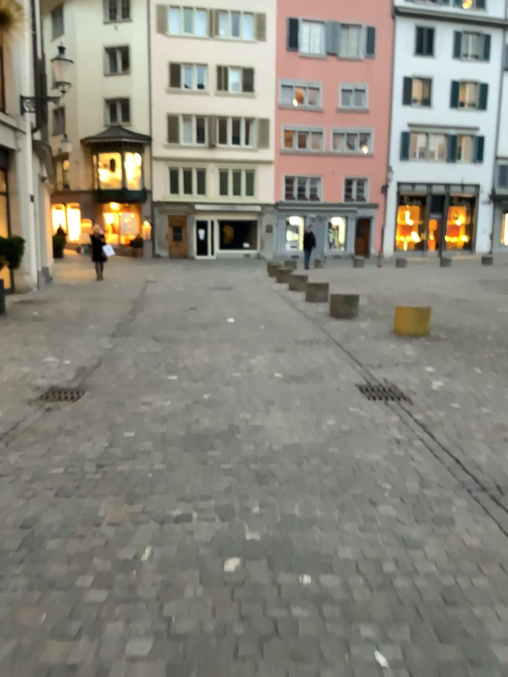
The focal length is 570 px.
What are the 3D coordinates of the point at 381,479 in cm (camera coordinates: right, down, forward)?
(75, 86, 333)

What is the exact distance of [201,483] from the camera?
3.17 meters

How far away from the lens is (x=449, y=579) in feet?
7.66

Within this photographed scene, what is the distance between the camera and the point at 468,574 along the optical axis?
2.38 metres

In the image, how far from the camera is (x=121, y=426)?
4.14m

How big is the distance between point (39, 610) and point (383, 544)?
1.46 metres

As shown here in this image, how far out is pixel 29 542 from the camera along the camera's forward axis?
8.36 feet

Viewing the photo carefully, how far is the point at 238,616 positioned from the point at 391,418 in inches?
108

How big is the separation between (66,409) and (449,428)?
9.82ft

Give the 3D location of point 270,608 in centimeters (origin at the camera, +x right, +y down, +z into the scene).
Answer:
(6, 102, 210)

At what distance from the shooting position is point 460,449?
152 inches

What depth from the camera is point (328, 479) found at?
3.29m

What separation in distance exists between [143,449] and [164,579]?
1477 millimetres

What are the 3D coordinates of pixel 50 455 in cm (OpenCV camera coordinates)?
(-128, 78, 360)

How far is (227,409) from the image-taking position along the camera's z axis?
456 centimetres

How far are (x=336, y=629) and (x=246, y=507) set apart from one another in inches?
37.9

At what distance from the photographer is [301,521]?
2771mm
